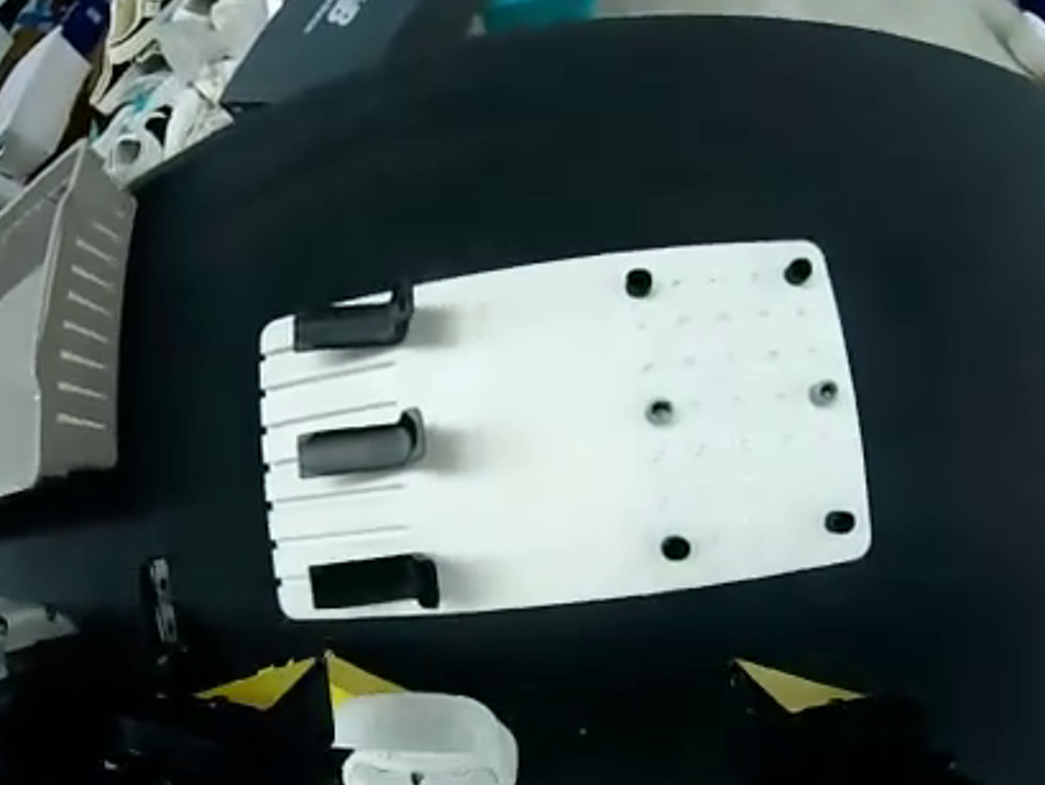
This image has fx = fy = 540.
Compare the depth of the board and the case. Which is farther?
Answer: the board
Check whether the width of the board is under 20 centimetres.
Answer: yes
Measure the board at (724, 405) to the case at (430, 758), straight line. Give it in centimeters. Roughly is fine.
Answer: 19 centimetres
